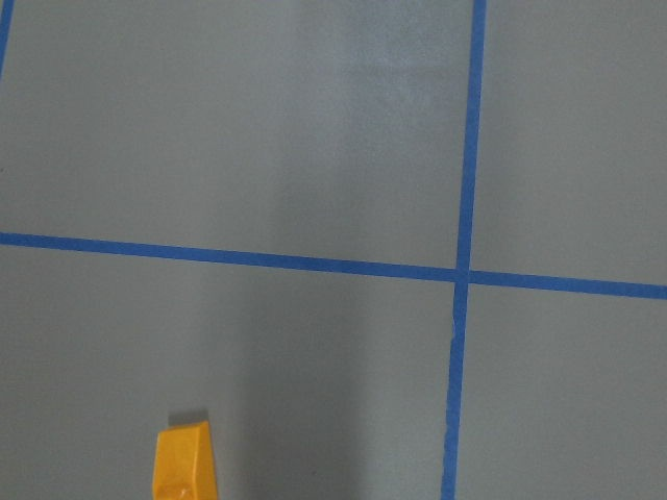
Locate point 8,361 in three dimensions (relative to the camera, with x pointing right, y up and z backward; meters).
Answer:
(-0.259, -0.090, -0.381)

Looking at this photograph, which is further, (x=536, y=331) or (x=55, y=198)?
(x=55, y=198)

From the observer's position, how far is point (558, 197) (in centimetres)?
35.6

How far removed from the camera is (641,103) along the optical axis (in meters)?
0.357

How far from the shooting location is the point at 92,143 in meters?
0.393

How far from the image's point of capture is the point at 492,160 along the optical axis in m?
0.363

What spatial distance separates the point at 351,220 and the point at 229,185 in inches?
3.94

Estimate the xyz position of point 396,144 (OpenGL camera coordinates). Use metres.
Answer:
(0.047, 0.080, -0.370)

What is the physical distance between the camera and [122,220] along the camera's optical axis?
0.384 metres

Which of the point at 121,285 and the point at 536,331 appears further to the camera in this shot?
the point at 121,285

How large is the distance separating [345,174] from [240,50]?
134 millimetres

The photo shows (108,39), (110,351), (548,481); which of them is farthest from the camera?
(108,39)

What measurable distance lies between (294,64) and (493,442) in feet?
1.059

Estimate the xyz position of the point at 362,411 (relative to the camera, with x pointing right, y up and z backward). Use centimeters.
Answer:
(2.0, -12.0, -35.3)

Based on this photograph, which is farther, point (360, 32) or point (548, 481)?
point (360, 32)

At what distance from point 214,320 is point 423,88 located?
0.241 metres

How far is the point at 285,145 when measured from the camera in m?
0.378

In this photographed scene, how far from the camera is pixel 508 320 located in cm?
35.1

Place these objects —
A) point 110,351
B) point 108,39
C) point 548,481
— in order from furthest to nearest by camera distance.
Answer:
point 108,39
point 110,351
point 548,481

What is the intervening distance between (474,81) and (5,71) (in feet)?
1.276

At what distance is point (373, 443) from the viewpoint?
1.150ft

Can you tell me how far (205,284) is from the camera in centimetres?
37.3

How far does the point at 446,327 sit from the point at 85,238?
291 millimetres
